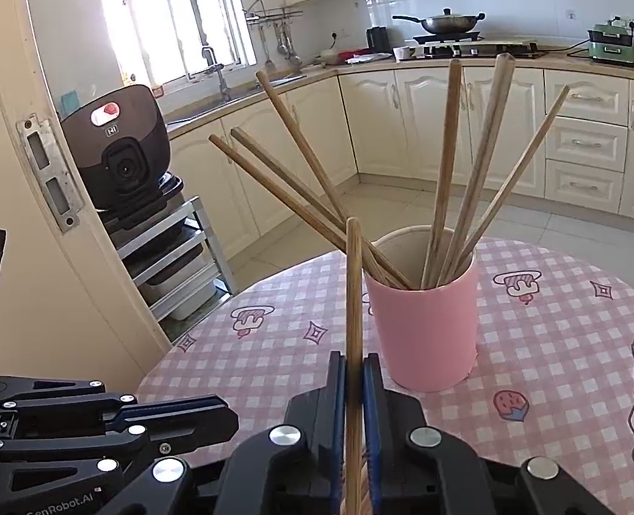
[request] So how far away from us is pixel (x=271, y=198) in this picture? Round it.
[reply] 193 cm
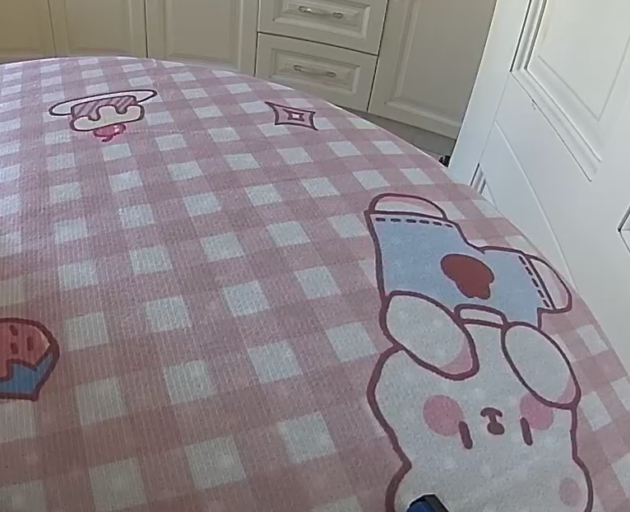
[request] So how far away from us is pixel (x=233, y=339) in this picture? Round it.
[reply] 14 cm
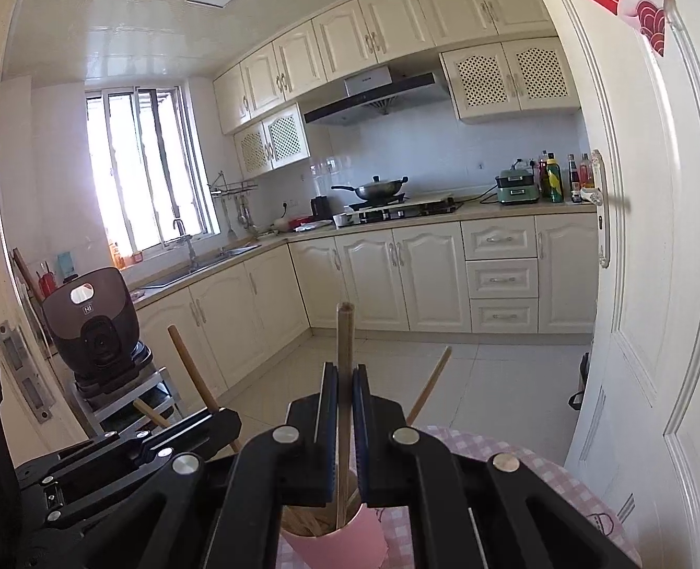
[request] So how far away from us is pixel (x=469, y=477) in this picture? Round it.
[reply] 7 cm
